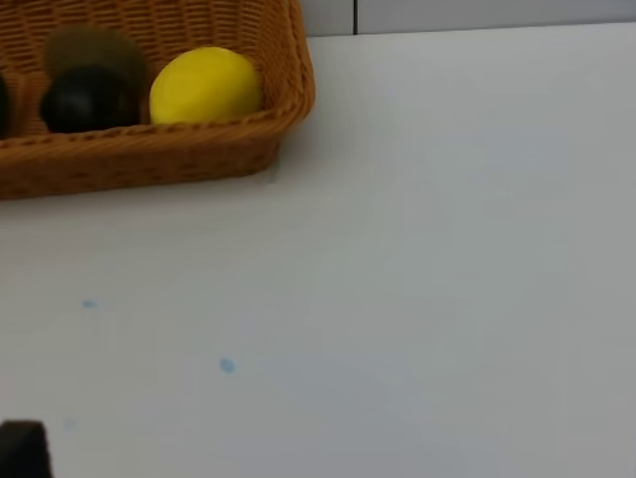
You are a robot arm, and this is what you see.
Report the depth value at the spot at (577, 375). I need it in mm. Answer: approx. 434 millimeters
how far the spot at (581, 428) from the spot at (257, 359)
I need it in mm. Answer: approx. 183 millimeters
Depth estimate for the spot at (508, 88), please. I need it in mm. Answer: approx. 620 millimeters
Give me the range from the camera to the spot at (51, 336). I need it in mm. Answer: approx. 470 millimeters
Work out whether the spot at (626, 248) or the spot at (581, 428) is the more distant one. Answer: the spot at (626, 248)
